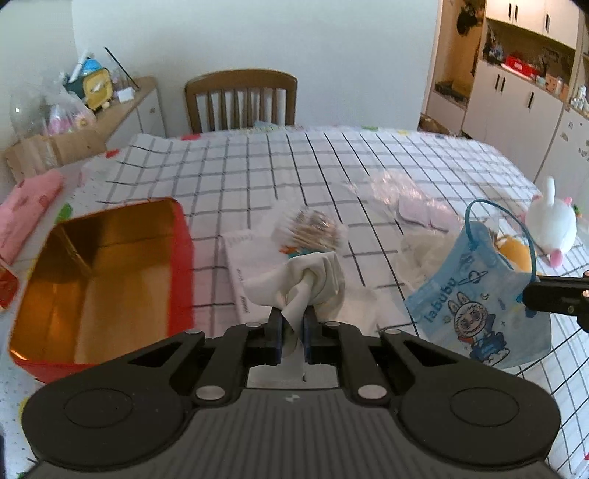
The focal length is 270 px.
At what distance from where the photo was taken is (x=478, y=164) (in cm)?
49.2

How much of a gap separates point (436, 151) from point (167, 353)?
1.976ft

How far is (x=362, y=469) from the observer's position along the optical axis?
3.6 centimetres

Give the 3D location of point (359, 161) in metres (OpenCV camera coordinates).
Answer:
(0.119, -0.146, 0.456)

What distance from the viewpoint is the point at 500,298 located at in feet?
0.447

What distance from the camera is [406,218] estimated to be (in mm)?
345

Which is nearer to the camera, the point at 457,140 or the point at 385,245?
the point at 385,245

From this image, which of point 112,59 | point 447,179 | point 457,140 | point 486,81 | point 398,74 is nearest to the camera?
point 447,179

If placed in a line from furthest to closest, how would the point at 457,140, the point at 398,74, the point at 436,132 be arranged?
the point at 436,132
the point at 398,74
the point at 457,140

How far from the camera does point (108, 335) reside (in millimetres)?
231

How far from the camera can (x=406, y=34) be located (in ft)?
2.992

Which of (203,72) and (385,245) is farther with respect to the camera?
(203,72)

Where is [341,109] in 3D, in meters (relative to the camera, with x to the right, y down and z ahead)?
(0.235, -0.640, 1.175)

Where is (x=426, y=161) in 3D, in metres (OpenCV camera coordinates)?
(0.261, -0.162, 0.472)

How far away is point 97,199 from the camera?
379mm

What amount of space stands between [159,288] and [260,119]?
0.964 m

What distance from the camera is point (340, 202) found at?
0.373 meters

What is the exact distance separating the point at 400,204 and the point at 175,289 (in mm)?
306

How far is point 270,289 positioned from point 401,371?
0.081m

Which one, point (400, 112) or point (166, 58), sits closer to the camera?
point (166, 58)

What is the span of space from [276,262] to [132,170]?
0.338m

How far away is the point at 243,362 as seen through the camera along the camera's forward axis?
0.077m

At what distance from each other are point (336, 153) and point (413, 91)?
3.479 ft
